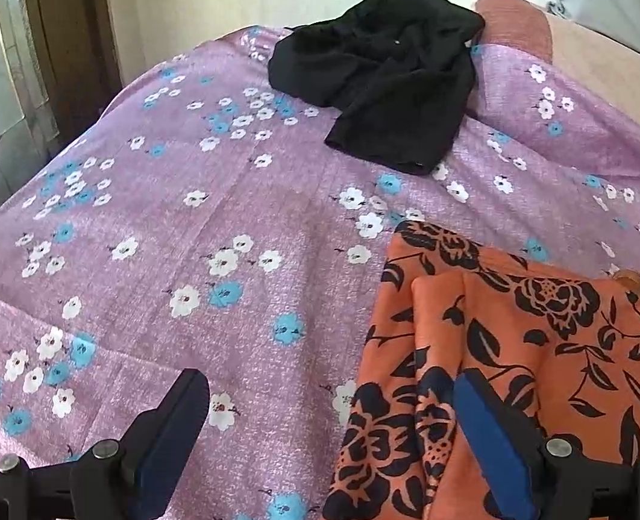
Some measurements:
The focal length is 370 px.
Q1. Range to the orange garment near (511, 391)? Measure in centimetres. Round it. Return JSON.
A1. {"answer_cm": 15}

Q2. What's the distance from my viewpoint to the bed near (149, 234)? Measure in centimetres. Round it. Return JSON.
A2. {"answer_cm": 29}

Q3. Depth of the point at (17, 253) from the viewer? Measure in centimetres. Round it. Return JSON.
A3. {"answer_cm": 27}

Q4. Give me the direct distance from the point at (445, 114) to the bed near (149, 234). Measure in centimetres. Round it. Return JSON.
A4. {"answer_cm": 35}

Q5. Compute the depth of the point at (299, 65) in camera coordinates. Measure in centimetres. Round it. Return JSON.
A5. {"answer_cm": 38}

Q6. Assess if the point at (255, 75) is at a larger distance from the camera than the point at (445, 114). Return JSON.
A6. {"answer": true}

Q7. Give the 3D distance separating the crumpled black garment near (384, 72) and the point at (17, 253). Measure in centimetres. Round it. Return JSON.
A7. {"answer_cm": 43}

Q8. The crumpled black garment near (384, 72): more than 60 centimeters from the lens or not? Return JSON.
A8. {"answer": false}

